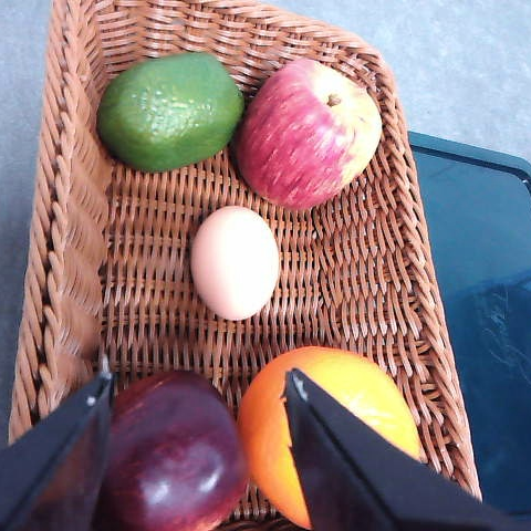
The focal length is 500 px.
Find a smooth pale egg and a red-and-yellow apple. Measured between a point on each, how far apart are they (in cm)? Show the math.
Smooth pale egg: at (232, 251), depth ≈ 24.1 cm
Red-and-yellow apple: at (309, 133), depth ≈ 24.5 cm
Difference across the image ≈ 6.9 cm
Depth difference = 24.5 - 24.1 = 0.4 cm
Straight-line distance = √(difference across the image² + depth difference²) = √(6.9² + 0.4²) = 6.9 cm
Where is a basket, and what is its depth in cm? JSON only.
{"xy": [110, 292], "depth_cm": 25.0}
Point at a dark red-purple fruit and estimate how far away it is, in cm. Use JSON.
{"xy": [176, 472], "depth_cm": 17.3}
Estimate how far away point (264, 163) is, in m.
0.26
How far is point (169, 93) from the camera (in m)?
0.24
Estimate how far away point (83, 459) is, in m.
0.10
